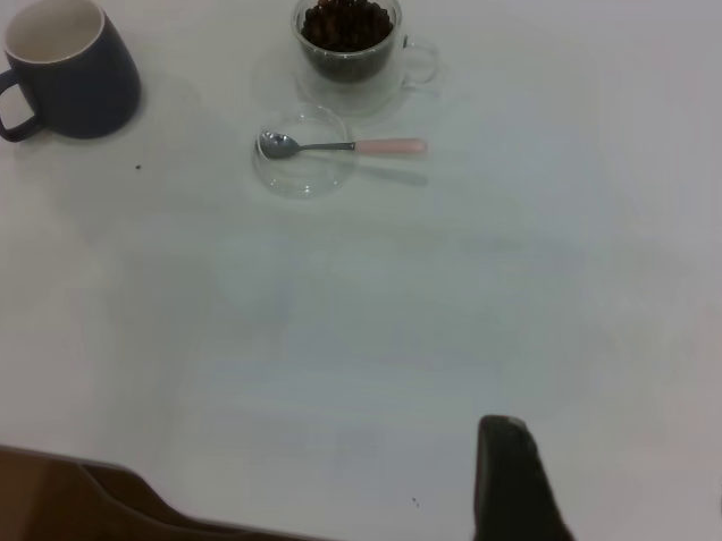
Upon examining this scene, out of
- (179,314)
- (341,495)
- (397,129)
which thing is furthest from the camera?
(397,129)

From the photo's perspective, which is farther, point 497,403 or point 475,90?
point 475,90

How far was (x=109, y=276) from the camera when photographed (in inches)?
20.59

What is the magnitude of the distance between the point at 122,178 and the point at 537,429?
0.38m

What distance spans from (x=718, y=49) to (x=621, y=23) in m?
0.09

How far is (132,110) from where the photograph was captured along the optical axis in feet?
1.96

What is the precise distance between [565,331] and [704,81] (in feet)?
0.91

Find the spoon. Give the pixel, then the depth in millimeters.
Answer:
[355, 145], 578 millimeters

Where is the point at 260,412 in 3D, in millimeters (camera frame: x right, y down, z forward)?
(-69, 97, 472)

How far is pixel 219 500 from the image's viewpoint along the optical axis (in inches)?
17.51

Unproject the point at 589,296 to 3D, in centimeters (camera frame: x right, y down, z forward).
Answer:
(16.7, 1.9, 51.0)

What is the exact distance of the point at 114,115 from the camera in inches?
22.92

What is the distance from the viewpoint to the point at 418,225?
541 millimetres

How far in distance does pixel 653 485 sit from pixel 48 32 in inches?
21.24

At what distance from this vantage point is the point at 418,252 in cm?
52.9

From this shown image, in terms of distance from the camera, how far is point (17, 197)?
1.830 feet

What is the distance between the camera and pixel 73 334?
501 millimetres

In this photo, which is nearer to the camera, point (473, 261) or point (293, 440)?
point (293, 440)
